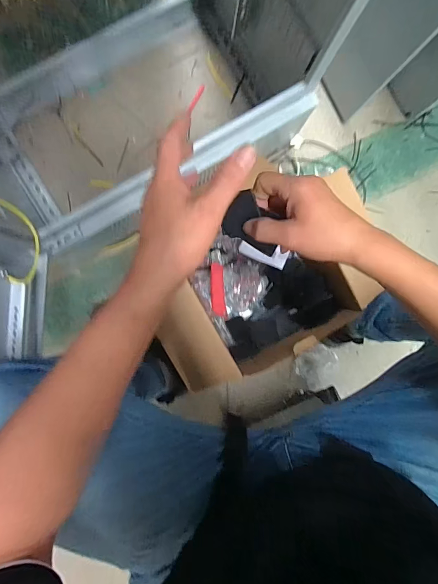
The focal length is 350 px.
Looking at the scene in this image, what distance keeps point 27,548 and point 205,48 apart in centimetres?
96.0

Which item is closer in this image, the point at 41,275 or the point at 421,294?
the point at 421,294

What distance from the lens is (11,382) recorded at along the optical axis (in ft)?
1.044

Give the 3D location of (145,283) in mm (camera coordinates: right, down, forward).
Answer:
(-57, -6, 269)

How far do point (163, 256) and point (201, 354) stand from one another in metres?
0.383

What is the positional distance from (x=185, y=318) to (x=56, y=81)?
622 millimetres

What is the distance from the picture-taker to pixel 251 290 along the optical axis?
2.614 ft

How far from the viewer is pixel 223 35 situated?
0.816 metres

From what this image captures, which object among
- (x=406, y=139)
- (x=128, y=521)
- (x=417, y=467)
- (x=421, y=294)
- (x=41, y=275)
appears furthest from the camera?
(x=406, y=139)

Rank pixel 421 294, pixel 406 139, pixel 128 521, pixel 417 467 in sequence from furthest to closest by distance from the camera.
pixel 406 139 > pixel 417 467 > pixel 128 521 > pixel 421 294

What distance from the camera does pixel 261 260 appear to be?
0.748m

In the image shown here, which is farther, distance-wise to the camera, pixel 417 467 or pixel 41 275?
pixel 41 275

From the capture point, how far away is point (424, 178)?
85.6 cm

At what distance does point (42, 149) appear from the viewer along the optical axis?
2.609 feet

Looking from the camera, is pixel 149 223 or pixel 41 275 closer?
pixel 149 223

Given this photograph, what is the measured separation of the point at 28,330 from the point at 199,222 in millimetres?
415

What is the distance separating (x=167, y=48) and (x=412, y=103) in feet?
1.916

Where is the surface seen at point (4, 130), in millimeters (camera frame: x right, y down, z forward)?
(-475, -357, 768)

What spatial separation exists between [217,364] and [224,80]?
2.174 ft

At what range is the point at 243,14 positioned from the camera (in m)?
0.690

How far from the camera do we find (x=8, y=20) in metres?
0.766

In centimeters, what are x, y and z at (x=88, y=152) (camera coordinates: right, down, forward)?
(-30.2, -32.4, 80.5)

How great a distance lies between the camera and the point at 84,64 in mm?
774
